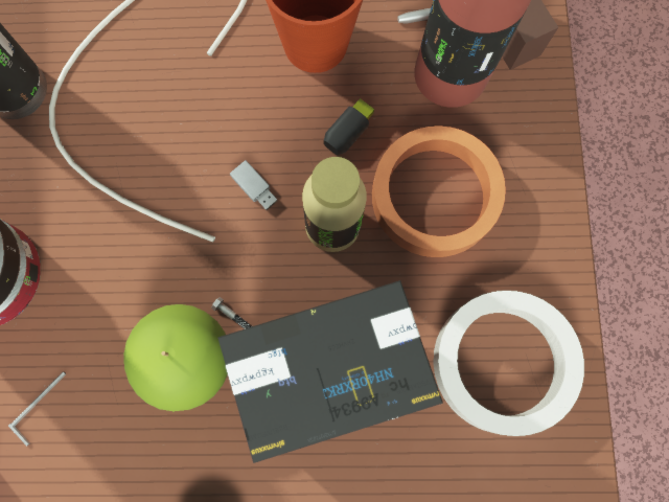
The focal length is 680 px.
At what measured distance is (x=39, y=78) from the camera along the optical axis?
1.768 feet

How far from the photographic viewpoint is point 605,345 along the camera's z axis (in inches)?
44.54

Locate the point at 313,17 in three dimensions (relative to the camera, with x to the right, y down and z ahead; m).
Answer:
(-0.018, -0.195, 0.567)

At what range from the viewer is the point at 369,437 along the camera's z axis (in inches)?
19.72

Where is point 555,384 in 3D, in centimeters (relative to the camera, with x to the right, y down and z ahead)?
(15.9, 9.6, 50.2)

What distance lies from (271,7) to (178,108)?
0.127 m

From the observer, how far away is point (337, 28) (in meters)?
0.483

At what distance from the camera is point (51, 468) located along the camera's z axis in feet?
1.613

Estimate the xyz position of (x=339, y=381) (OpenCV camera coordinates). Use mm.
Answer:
(2, 68, 356)

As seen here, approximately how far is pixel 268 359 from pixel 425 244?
0.629ft

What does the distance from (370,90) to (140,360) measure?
28.2 centimetres

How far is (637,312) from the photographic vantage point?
1144mm

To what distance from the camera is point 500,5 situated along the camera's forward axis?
0.417 metres

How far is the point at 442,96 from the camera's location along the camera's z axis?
21.30 inches

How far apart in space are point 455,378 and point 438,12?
25.1 centimetres

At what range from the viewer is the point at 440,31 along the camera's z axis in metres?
0.467
